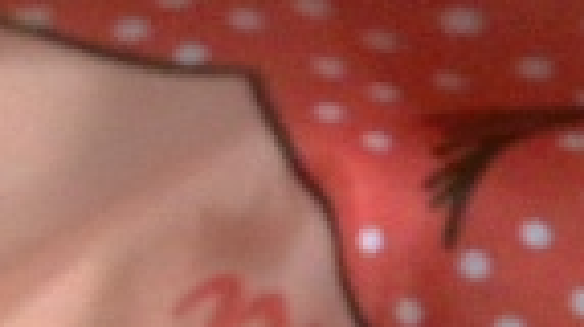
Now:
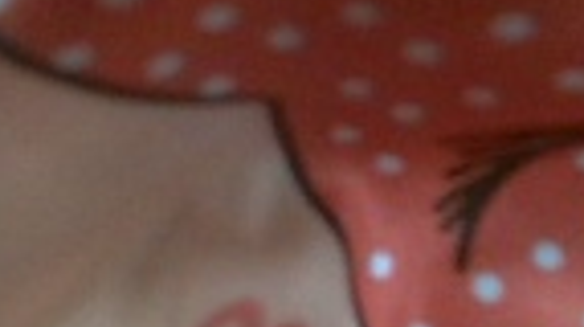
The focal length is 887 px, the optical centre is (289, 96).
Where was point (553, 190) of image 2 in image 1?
moved
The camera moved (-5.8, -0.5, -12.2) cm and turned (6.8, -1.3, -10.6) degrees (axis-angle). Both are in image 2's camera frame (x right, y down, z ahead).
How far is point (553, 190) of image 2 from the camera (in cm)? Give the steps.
In image 1: it moved, so can't triangulate
Depth by eye ≈ 5.9 cm
